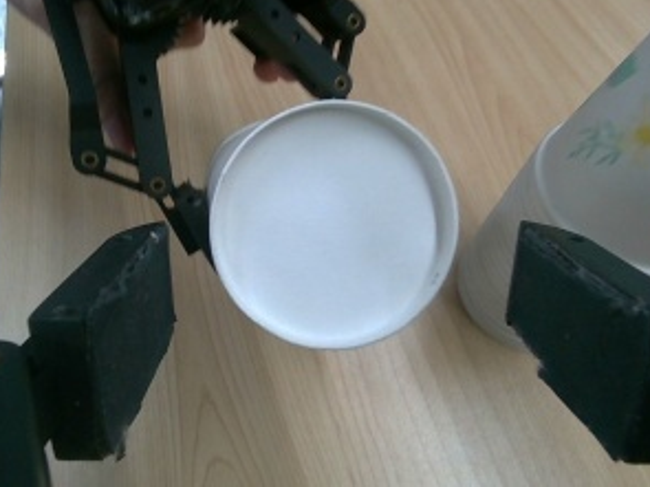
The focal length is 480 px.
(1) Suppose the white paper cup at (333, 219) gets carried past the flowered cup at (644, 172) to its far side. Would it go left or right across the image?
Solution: right
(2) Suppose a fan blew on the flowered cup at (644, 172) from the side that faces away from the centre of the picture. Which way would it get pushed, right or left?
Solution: left
